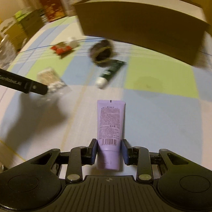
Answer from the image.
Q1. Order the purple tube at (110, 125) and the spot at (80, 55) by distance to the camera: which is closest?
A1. That's the purple tube at (110, 125).

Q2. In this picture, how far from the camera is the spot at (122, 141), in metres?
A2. The depth is 0.13 m.

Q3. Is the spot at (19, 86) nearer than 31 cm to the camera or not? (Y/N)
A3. Y.

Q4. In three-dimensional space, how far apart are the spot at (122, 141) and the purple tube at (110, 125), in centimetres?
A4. About 3 cm.

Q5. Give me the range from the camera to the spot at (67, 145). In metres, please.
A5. 0.18 m or so.

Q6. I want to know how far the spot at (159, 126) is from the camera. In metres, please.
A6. Its depth is about 0.17 m.

